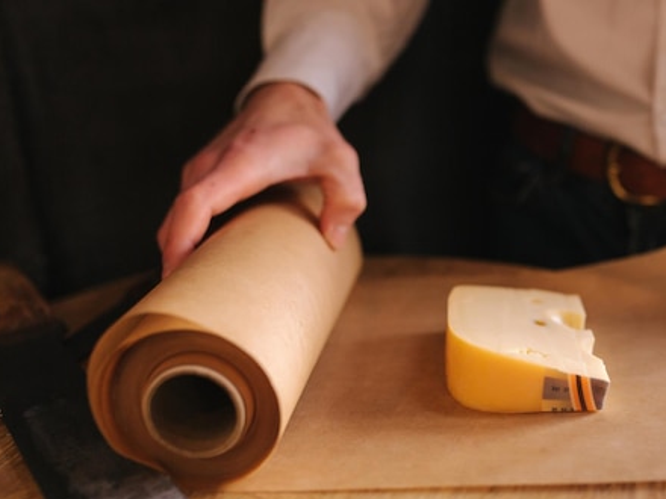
<question>How far back is the metal belt buckle seen at (619,186) relative to the roll of parchment paper seen at (221,347), as seen by the camera?
Options: 37.2 cm | 25.2 cm</question>
<answer>37.2 cm</answer>
<question>What's the z-distance of the wedge of cheese from the camera?
Options: 29.4 cm | 87.7 cm | 50.8 cm</question>
<answer>87.7 cm</answer>
<question>the camera and the cardboard tube core less than 40 cm apart?
Options: Yes | No</question>
<answer>No</answer>
<question>Who's farther from the camera here, pixel (224,356) or pixel (3,164)?
Options: pixel (3,164) | pixel (224,356)</question>
<answer>pixel (3,164)</answer>
<question>Work out how far the wedge of cheese seen at (521,351) is from the cardboard tube core seen at (194,412).
Options: 21.2 cm | 14.2 cm | 46.9 cm | 31.5 cm</question>
<answer>21.2 cm</answer>
<question>Depth estimate for pixel (306,23), please.
Options: 172.8 cm | 114.8 cm</question>
<answer>114.8 cm</answer>
<question>Tell me the distance from the viewpoint to pixel (550,15).
Options: 54.5 cm | 113.4 cm</question>
<answer>113.4 cm</answer>
